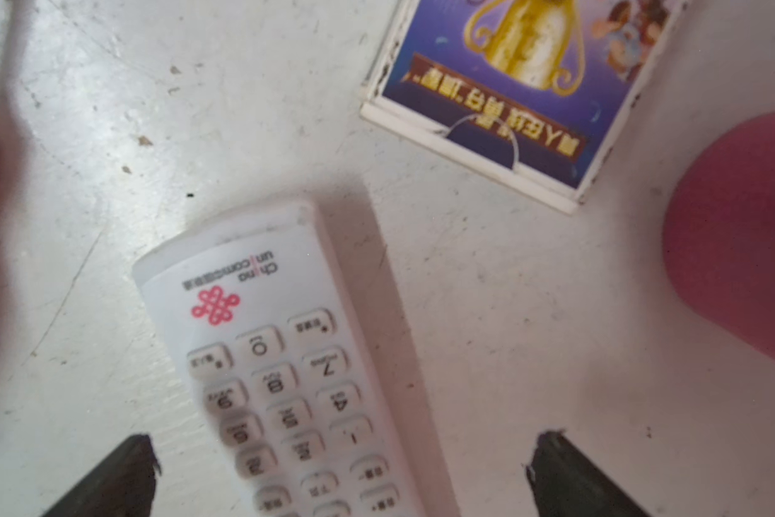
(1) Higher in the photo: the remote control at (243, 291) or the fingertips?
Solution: the remote control at (243, 291)
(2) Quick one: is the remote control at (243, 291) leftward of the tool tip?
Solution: yes
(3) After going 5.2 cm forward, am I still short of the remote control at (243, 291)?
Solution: no
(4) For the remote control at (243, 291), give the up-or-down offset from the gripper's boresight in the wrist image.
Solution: up 2.4 cm
